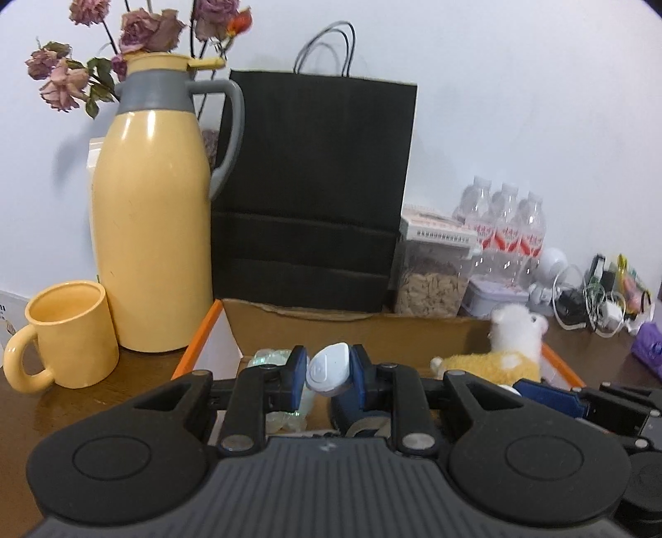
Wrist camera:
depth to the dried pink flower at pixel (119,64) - 23.1cm
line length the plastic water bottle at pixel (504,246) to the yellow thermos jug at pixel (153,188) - 52.7cm
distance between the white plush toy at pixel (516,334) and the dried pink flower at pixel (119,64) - 51.6cm
